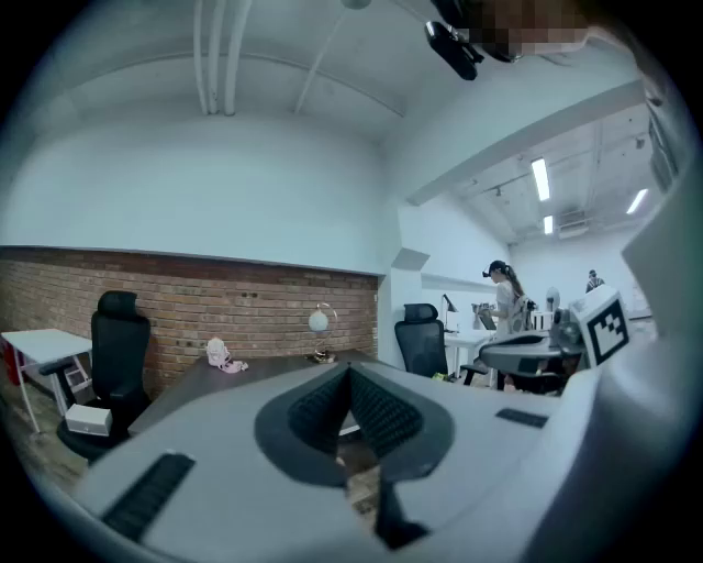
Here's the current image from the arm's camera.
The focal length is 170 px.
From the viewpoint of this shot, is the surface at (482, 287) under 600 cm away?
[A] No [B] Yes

[B]

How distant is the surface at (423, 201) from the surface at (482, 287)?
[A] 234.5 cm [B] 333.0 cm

[A]

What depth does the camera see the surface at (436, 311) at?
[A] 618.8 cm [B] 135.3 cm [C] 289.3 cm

[B]

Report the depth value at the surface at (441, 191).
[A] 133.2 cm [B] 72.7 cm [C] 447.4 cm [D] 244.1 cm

[A]

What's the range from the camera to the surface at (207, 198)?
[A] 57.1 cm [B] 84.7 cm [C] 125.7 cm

[B]

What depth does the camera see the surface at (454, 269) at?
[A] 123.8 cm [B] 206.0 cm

[B]

